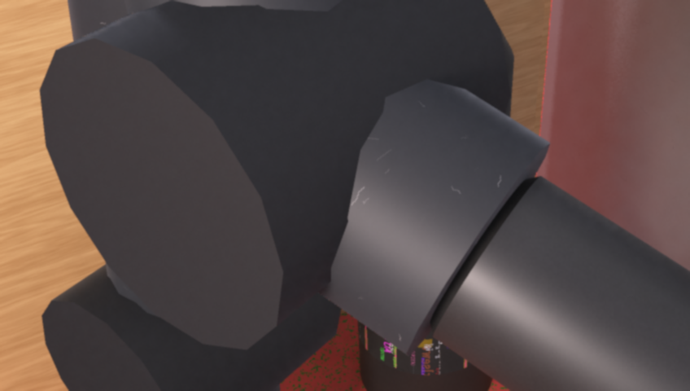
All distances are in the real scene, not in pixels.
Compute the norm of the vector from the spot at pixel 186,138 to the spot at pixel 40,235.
About 34.1 cm, straight-line.
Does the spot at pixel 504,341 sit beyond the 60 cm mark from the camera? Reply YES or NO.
NO
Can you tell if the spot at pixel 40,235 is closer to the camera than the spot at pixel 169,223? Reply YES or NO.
NO
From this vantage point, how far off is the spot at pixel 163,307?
Looks like 29.9 cm.
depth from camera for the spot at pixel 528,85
The spot at pixel 528,85 sits about 69.0 cm away.
